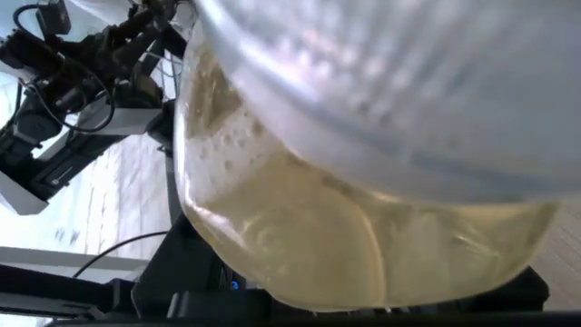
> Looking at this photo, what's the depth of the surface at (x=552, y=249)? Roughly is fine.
30 centimeters
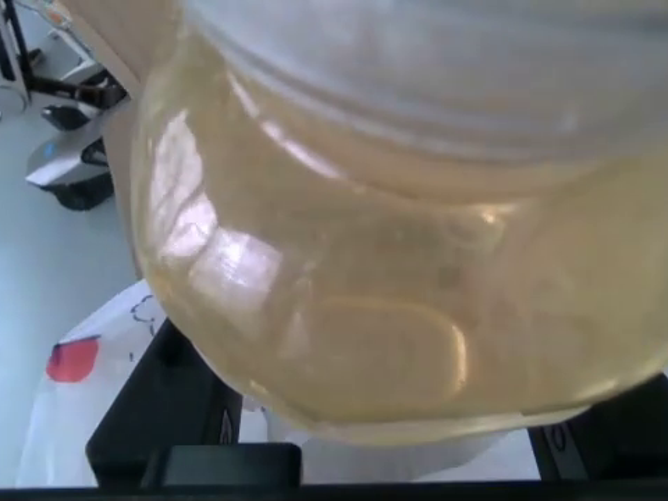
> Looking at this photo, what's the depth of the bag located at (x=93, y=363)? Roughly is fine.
22 centimeters
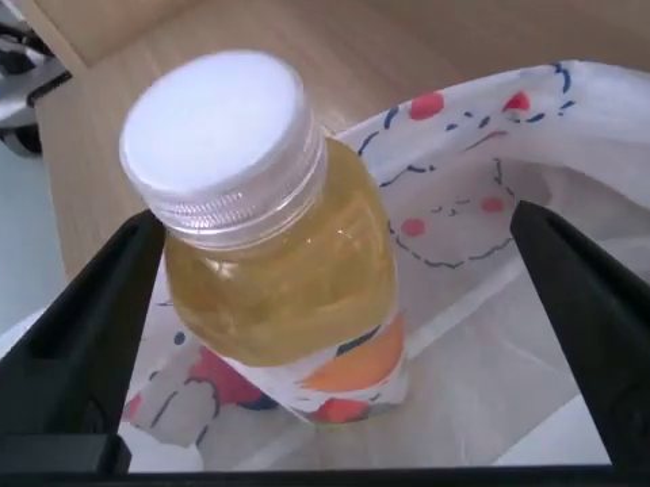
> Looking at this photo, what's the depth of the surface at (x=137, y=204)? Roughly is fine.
34 centimeters
